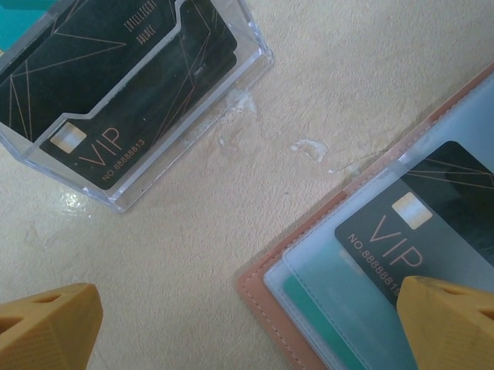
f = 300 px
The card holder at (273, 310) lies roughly 3.1 cm from the fingertips.
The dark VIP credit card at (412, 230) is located 6.1 cm from the end effector's fingertips.
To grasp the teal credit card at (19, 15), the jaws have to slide left.
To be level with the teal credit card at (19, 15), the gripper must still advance 6.9 cm.
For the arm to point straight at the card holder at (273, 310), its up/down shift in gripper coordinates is 2.5 cm down.
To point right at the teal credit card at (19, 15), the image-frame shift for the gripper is up.
